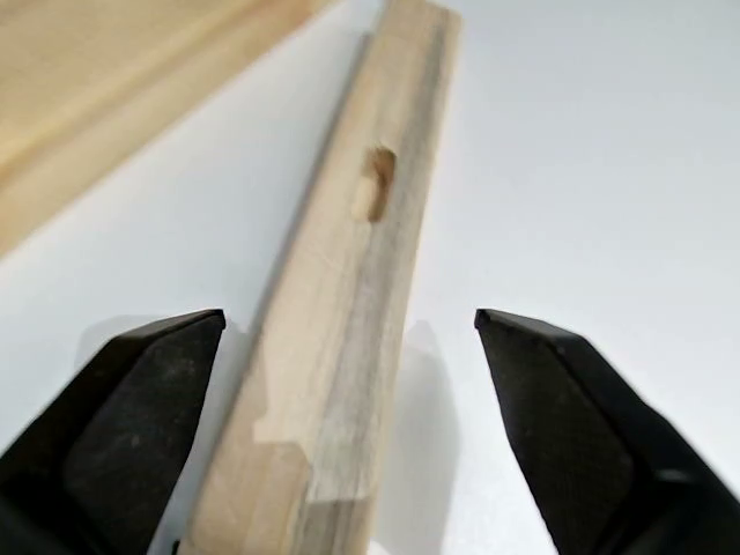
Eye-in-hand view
3D distance between point (417, 198) and point (354, 533) - 9 cm
3D distance between point (353, 338) and point (294, 280) - 2 cm
3D distance between point (273, 519) and point (259, 421) - 2 cm
